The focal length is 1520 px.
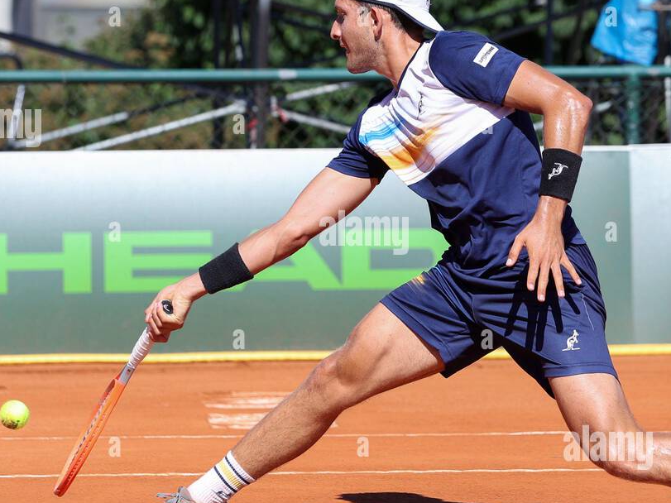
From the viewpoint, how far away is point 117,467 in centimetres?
754

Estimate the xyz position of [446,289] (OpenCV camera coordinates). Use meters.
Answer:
(0.40, 0.14, 5.49)

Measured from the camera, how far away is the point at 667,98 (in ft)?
38.8

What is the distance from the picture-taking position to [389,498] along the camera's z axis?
669 cm

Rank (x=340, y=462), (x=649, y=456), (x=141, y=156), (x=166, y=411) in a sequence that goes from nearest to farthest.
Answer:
(x=649, y=456), (x=340, y=462), (x=166, y=411), (x=141, y=156)

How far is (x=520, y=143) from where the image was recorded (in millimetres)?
5264

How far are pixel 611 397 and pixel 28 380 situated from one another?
645 cm

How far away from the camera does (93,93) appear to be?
108 ft

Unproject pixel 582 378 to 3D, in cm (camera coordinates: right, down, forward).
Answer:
(83, 43, 512)

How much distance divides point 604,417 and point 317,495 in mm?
2042

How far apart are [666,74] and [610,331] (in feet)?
6.43

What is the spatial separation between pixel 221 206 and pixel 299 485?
4.40 m

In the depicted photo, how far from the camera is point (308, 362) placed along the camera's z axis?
11.2 meters

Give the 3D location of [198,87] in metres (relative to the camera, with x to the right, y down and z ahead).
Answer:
(-1.19, -1.43, 13.29)

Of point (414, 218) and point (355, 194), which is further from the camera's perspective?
point (414, 218)

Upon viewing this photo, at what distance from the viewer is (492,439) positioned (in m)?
8.29

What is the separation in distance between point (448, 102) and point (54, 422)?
14.9 ft

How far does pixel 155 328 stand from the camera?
547 centimetres

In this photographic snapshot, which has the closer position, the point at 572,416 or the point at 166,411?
the point at 572,416

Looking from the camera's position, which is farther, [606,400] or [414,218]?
[414,218]

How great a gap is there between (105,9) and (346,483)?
140 feet

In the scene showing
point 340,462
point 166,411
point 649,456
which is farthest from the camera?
point 166,411

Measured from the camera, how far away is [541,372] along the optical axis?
208 inches
